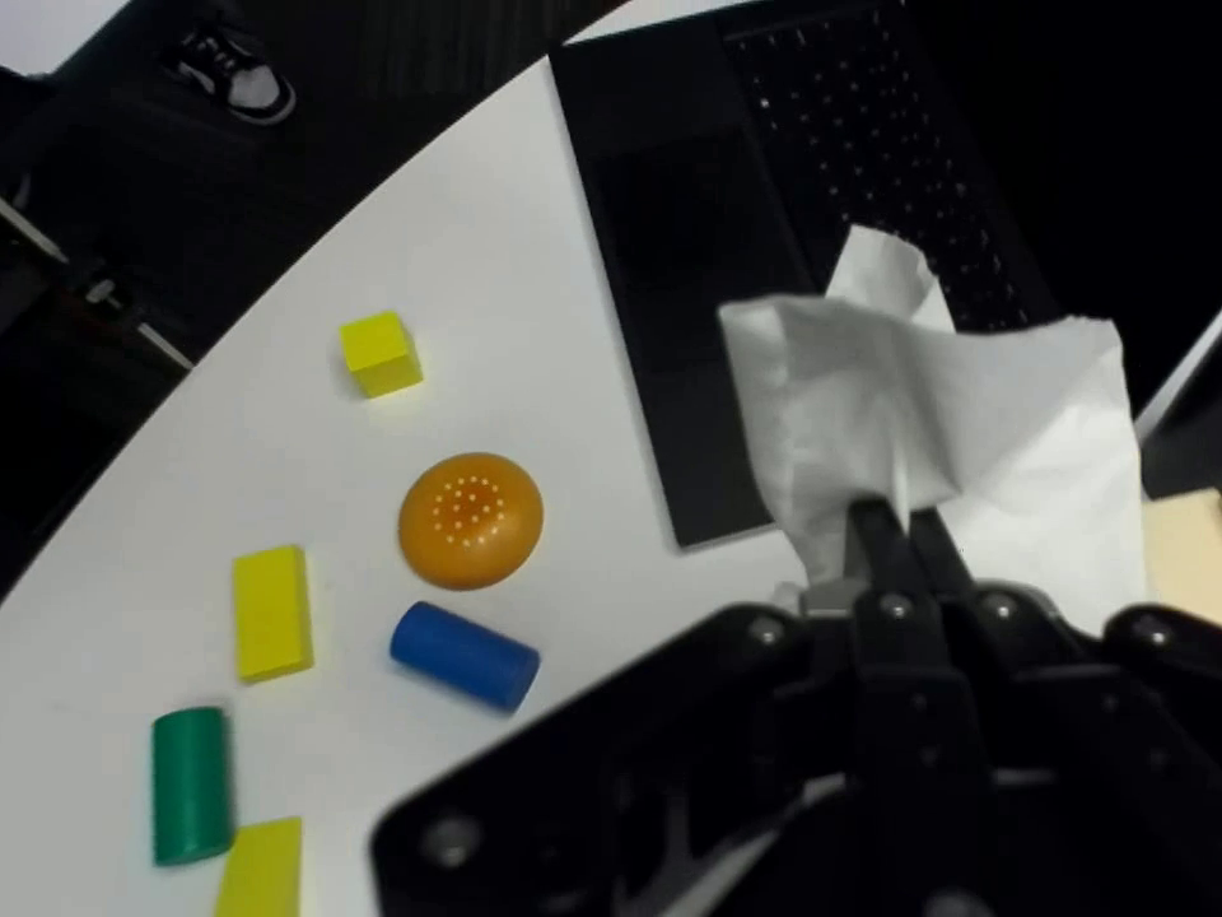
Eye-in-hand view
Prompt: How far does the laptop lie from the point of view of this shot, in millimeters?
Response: 450 millimetres.

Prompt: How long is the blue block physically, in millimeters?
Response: 66 millimetres.

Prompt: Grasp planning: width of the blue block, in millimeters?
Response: 29 millimetres.

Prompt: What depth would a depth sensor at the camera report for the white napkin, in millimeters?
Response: 164 millimetres.

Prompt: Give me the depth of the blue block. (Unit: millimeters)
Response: 424 millimetres.

